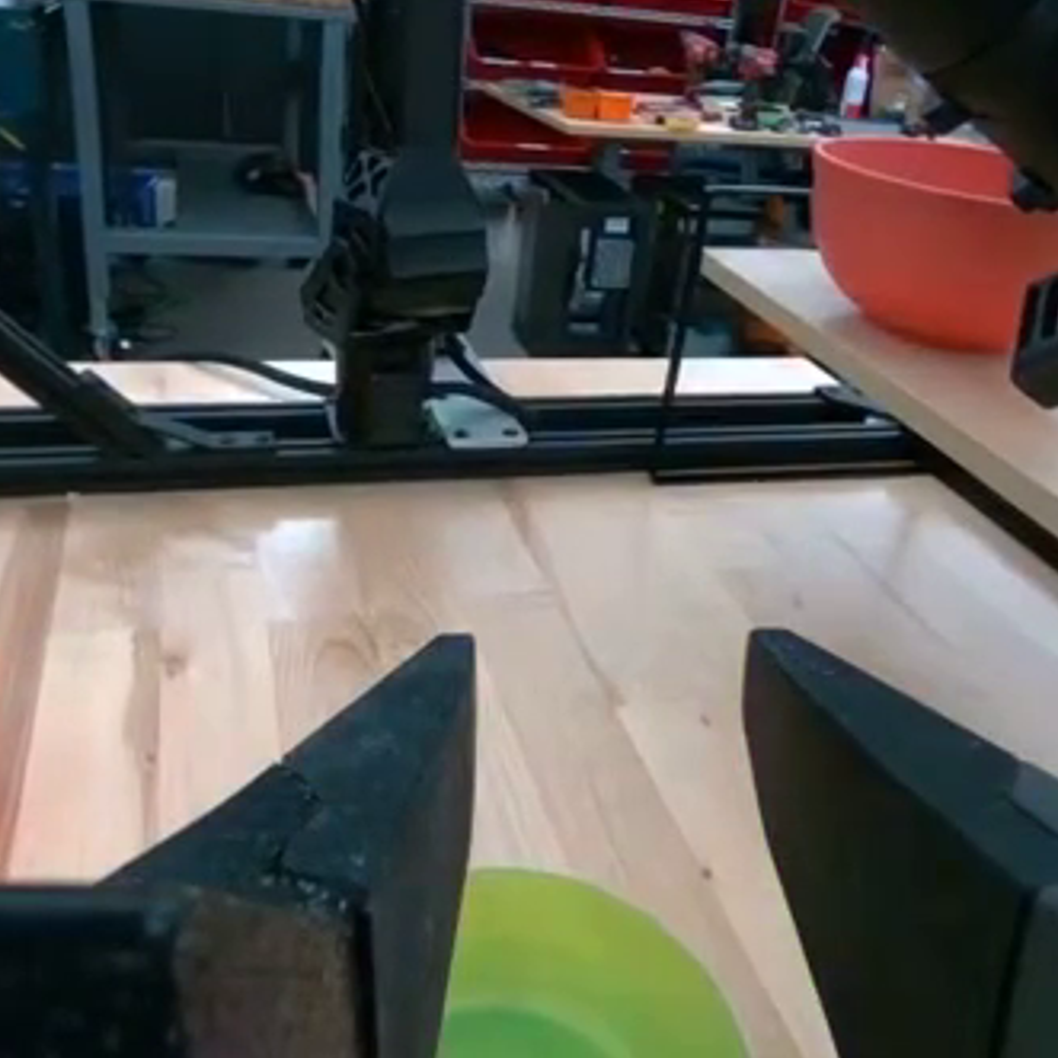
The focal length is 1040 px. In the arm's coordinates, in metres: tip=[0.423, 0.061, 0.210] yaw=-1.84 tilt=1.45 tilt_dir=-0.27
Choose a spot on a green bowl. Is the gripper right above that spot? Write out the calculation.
Green bowl: pixel (583, 989)
Going straight down, the gripper lands: below the image
Offset right in the image ~ 0.021 m
Offset up in the image ~ 0.112 m
Image right, in the arm's axes = (cos(yaw), sin(yaw)) = (cos(-1.84), sin(-1.84)) = (-0.266, -0.964)
Image up, in the arm's axes = (-sin(yaw), cos(yaw)) = (0.964, -0.266)
Move = offset right * image right + offset up * image up = 0.021 * (-0.266, -0.964) + 0.112 * (0.964, -0.266) = (0.102, -0.050) m
Target = tip + move = (0.423, 0.061) + (0.102, -0.050) = (0.525, 0.011) m
Distance to move = sqrt(0.102**2 + (-0.050)**2) = 0.114 m
Lined up (within 0.02 m)? 0.114 >= 0.02, so no
